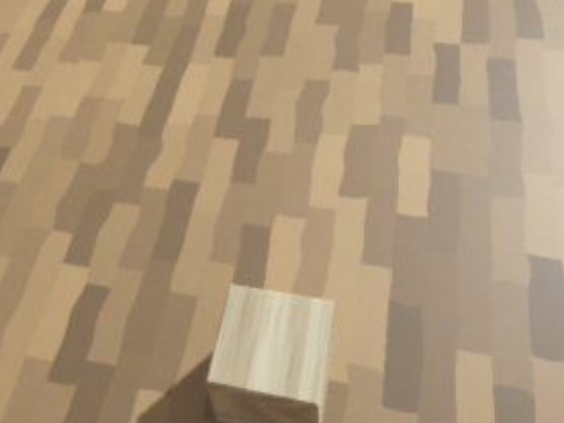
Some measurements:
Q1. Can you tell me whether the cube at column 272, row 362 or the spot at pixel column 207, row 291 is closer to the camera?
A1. The cube at column 272, row 362.

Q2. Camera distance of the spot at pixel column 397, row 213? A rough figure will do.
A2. About 10 in.

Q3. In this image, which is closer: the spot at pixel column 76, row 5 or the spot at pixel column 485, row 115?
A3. The spot at pixel column 485, row 115.

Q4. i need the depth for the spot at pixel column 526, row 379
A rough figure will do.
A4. About 9 in.

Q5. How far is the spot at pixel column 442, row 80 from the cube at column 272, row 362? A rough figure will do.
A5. About 6 in.

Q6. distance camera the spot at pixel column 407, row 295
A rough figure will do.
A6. About 9 in.

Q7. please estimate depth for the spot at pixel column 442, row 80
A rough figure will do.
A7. About 11 in.

